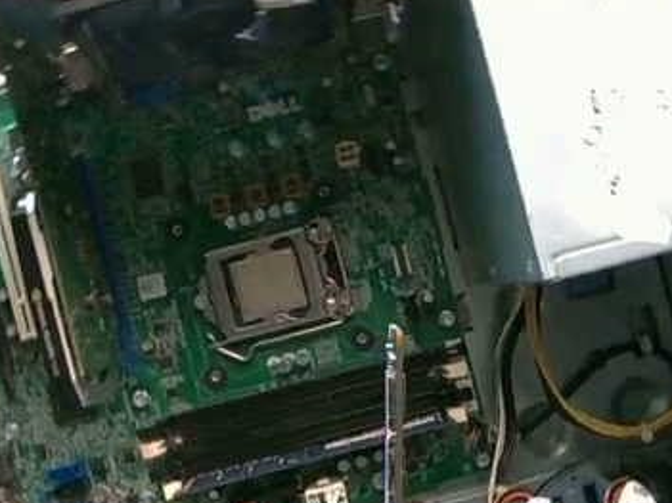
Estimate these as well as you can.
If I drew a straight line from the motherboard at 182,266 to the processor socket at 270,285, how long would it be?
4.5cm.
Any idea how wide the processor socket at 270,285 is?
6.7cm.
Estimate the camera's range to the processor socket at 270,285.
37.1cm.
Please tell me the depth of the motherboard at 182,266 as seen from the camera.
37.6cm.
